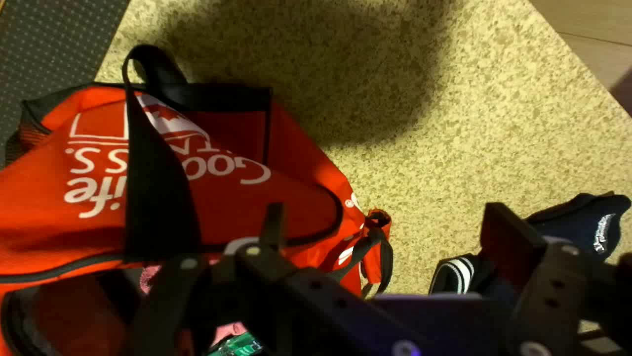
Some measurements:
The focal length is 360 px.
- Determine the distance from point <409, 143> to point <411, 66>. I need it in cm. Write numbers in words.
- nine centimetres
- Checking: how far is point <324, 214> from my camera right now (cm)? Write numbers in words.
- twenty-four centimetres
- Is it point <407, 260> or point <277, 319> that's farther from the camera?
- point <407, 260>
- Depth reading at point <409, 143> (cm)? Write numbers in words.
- forty-three centimetres
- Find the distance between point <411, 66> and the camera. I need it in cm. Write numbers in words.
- thirty-eight centimetres
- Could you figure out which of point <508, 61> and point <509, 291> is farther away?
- point <509, 291>
